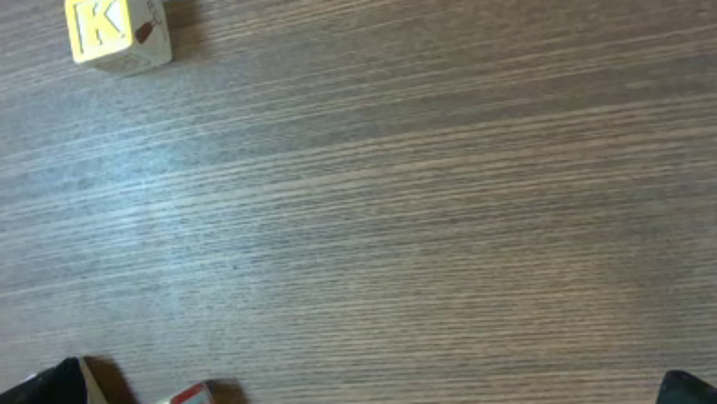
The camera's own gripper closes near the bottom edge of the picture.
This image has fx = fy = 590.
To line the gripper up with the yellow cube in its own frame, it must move 2.8 cm up.
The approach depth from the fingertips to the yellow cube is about 17.5 cm.
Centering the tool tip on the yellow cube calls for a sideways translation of 10.5 cm to the left.
